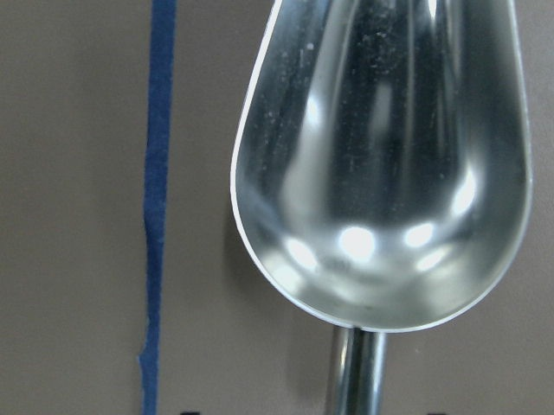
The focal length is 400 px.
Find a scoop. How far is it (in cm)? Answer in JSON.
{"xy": [382, 166], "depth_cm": 15.1}
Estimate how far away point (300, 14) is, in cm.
14.9
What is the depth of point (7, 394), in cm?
18.7
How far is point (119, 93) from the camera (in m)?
0.167
